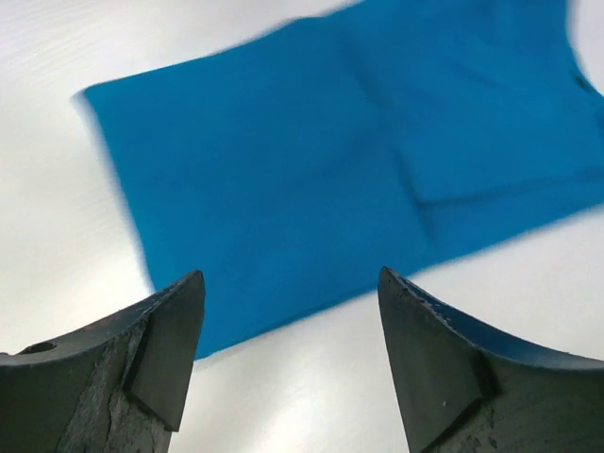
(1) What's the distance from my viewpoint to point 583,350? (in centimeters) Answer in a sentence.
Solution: Along the camera's viewing axis, point 583,350 is 29.2 cm out.
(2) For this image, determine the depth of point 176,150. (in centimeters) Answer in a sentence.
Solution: In this image, the depth of point 176,150 is roughly 27.8 cm.
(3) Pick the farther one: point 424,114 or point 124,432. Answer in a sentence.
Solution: Of point 424,114 and point 124,432, the more remote from the camera is point 424,114.
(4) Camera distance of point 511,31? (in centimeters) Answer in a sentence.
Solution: Point 511,31 has a depth from the camera of 31.5 cm.
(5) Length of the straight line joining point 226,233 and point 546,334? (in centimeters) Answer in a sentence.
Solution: A string stretched from point 226,233 to point 546,334 would measure 26.3 cm.
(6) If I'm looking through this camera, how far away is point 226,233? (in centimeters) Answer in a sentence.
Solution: From the lens, point 226,233 is about 27.3 cm away.
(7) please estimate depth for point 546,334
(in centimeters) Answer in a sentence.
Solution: From the lens, point 546,334 is about 29.1 cm away.
